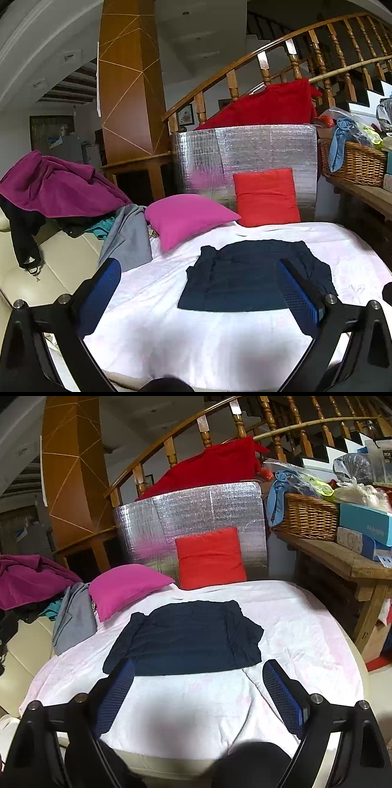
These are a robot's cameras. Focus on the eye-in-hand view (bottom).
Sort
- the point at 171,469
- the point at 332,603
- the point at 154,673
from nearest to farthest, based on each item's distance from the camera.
the point at 154,673
the point at 332,603
the point at 171,469

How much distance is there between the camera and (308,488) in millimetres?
589

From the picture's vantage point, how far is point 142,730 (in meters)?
0.354

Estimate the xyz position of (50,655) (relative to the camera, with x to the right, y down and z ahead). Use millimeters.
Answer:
(-727, 298, 671)

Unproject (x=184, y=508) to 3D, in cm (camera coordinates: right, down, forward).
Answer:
(-7.4, -55.6, 113.6)

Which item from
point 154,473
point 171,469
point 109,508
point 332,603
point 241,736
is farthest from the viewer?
point 154,473

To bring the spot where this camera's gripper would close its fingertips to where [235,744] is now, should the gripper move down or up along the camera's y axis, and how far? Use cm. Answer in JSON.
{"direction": "down", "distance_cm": 27.6}

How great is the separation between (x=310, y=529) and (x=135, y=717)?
0.987 meters

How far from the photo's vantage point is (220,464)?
0.994 meters

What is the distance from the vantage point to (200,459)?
992 millimetres

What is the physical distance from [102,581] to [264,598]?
2.644 feet

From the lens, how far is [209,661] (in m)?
0.490

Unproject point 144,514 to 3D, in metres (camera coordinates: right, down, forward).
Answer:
(-0.353, -0.535, 1.167)

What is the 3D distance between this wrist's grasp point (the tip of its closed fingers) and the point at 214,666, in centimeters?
39.4

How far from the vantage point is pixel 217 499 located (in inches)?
42.73

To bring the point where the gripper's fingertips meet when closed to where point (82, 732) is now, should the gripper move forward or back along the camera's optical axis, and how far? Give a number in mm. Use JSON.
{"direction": "back", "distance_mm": 81}

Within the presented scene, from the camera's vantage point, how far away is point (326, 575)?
2.945ft

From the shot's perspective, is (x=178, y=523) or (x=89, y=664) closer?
(x=89, y=664)

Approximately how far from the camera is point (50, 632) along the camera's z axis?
732mm

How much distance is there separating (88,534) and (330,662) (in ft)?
4.574

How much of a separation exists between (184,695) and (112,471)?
16.954ft

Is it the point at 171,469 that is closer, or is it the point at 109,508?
the point at 171,469

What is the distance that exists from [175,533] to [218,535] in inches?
11.68

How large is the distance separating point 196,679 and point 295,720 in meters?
0.461

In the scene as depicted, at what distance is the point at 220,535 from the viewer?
3.805 feet

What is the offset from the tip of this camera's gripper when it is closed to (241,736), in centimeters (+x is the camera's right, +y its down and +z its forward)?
(9.9, 26.3, 17.7)
